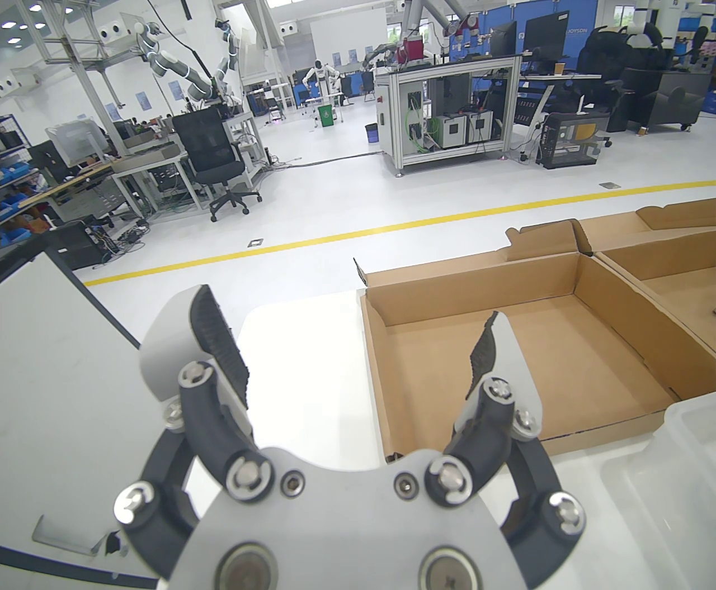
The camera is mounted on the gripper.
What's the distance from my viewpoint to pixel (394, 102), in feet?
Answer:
8.1 feet
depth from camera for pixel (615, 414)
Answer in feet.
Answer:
0.8 feet
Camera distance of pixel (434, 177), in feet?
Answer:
8.7 feet
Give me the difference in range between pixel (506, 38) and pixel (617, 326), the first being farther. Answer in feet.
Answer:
7.0 feet
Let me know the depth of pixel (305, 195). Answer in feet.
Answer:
9.6 feet
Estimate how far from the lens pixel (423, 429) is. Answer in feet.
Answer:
0.9 feet
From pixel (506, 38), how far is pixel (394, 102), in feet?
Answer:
4.5 feet
